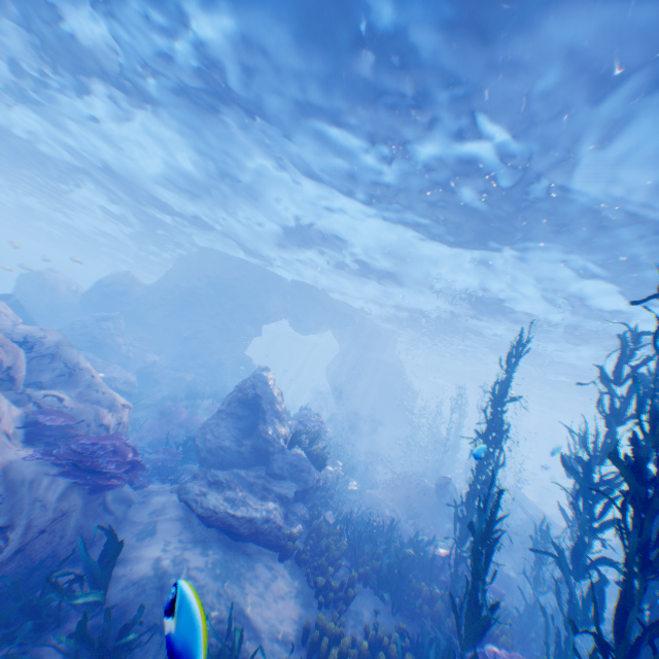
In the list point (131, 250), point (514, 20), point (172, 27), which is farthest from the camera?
point (131, 250)

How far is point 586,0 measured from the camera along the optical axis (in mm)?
6004

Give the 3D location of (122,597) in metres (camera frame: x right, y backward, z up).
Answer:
(-3.42, -5.43, -4.42)

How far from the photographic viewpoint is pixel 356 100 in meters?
9.53

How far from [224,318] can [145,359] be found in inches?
301

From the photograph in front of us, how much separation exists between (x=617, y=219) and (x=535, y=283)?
578cm

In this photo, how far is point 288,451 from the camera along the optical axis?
10102 mm

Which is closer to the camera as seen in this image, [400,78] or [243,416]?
[400,78]

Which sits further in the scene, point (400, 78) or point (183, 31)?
point (183, 31)

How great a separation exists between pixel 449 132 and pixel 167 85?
962cm

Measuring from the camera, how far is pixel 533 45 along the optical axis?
692 cm

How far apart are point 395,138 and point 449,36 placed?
3.23 meters

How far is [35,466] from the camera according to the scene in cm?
611

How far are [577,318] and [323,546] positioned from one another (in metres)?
18.6

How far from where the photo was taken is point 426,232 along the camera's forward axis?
14984 mm

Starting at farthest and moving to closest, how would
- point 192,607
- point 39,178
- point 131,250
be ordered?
point 131,250
point 39,178
point 192,607

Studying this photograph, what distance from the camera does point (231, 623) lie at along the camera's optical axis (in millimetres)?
5242

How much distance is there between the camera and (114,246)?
39031 mm

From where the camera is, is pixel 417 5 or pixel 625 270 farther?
pixel 625 270

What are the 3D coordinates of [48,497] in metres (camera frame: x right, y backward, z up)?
(-5.09, -5.98, -3.05)

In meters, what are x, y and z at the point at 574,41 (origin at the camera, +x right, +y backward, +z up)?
(4.93, -6.64, 5.80)

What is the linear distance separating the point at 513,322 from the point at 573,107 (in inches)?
653

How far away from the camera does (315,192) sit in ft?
48.3
